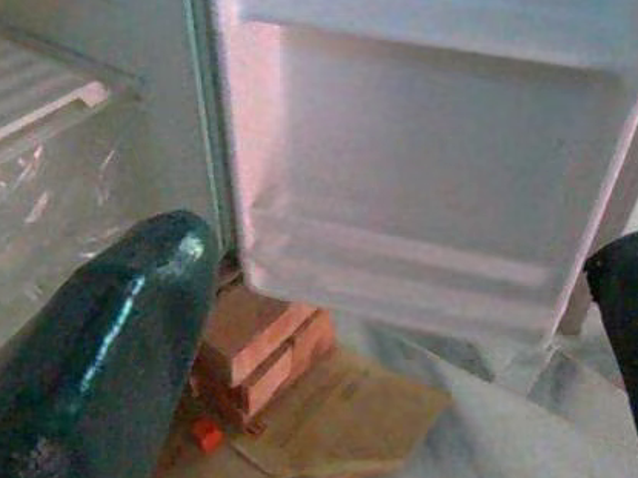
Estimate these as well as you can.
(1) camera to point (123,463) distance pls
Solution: Roughly 73 mm.
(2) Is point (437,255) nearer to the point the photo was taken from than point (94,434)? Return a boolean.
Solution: False
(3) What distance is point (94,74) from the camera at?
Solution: Point (94,74) sits about 641 mm away.
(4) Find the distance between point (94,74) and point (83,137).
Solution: About 71 mm.
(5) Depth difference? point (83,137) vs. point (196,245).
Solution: My estimate is 530 mm.
